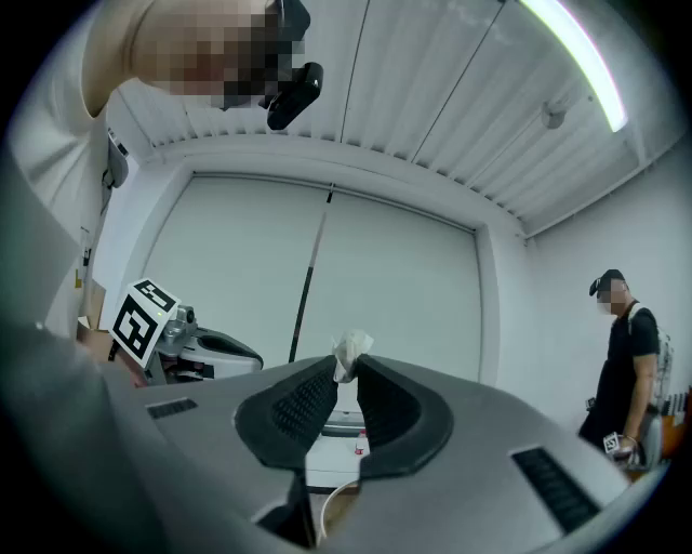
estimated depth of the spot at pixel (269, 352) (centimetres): 108.6
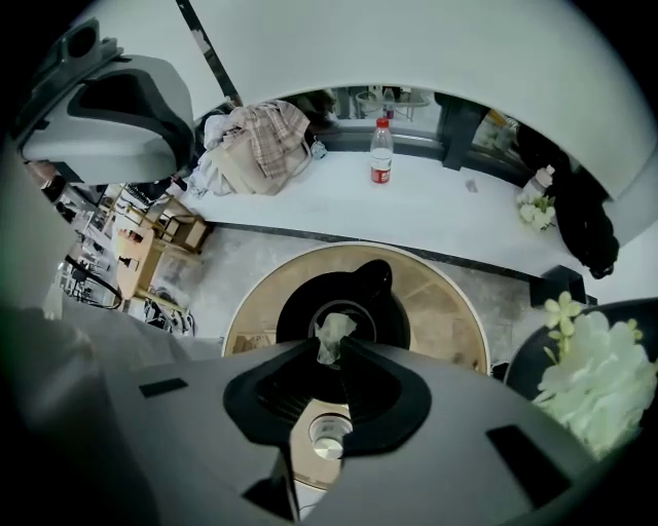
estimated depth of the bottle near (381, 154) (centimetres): 38.3
